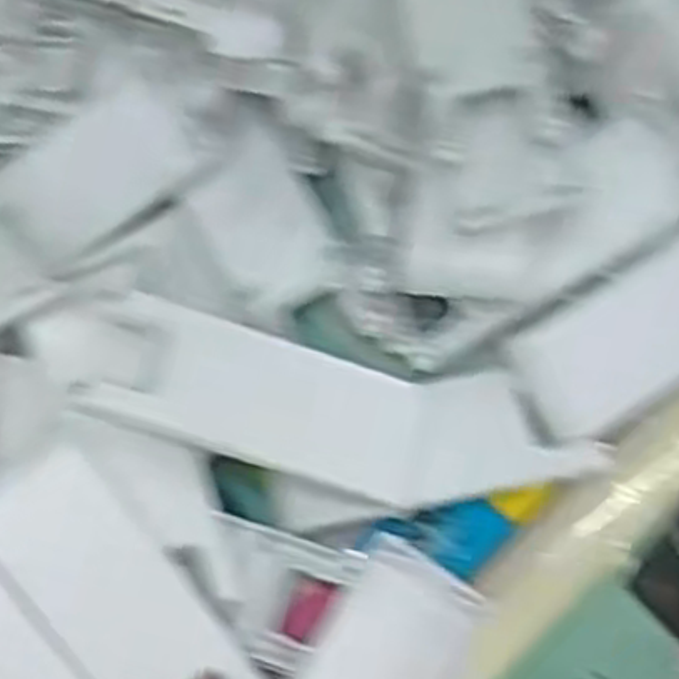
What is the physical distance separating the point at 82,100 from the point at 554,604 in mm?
216

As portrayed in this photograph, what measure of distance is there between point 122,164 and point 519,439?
15.2 centimetres

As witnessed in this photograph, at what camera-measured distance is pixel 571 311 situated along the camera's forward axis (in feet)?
1.22

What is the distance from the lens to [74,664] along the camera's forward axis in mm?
321

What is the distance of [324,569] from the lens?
349mm

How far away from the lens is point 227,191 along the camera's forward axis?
1.279 feet

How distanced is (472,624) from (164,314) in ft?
0.42

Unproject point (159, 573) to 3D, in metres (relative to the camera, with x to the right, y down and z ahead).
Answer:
(-0.051, 0.066, 0.328)

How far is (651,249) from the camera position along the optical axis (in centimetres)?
37.6

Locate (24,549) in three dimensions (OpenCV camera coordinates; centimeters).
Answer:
(-8.8, 5.8, 32.2)

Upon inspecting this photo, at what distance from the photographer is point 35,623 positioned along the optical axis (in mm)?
321

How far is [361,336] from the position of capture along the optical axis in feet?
1.25

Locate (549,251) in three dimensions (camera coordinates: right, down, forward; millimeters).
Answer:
(64, -27, 372)

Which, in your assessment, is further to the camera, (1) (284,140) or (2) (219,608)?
(1) (284,140)

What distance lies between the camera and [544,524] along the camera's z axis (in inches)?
14.31

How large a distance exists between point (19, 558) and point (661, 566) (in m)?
0.19

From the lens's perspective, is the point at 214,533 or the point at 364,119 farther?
the point at 364,119

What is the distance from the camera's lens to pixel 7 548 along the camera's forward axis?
1.053 ft

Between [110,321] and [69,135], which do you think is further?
[69,135]
